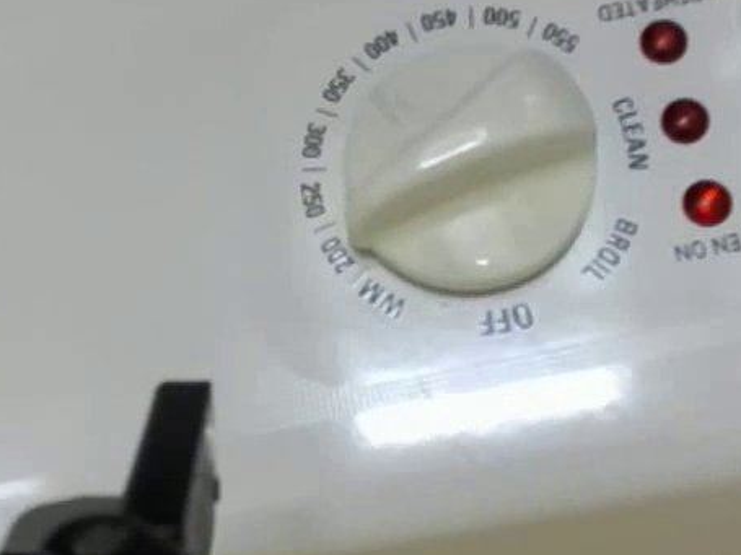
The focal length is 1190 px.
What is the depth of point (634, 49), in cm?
25.0
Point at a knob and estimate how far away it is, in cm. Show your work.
Position in the image: (469, 145)
Endpoints: (347, 171), (595, 171)
Span in the image = 595 - 347 = 248 px
Actual span: about 5.0 cm
Distance from the camera = focal length * actual span / span in the image = 1190 * 5.0 / 248 = 24.0 cm
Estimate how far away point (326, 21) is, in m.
0.262
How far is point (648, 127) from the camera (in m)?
0.246
